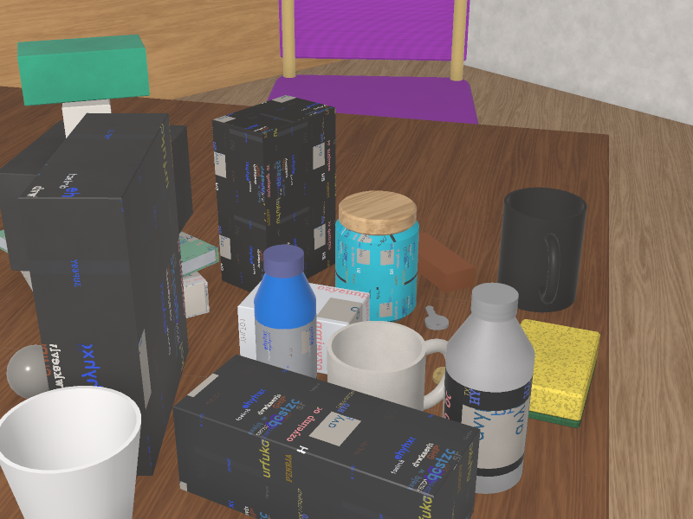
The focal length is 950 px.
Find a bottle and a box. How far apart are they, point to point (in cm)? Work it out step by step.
Bottle: at (286, 313), depth ≈ 69.9 cm
Box: at (319, 450), depth ≈ 58.5 cm
Offset across the image ≈ 8.3 cm
Depth offset = 69.9 - 58.5 = 11.4 cm
Total distance = sqrt(offset across the image^2 + depth offset^2) = sqrt(8.3^2 + 11.4^2) = 14.1 cm
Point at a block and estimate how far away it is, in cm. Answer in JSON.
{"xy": [443, 265], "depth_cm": 92.0}
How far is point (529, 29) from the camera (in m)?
3.700
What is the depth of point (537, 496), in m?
0.652
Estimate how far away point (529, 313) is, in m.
0.878
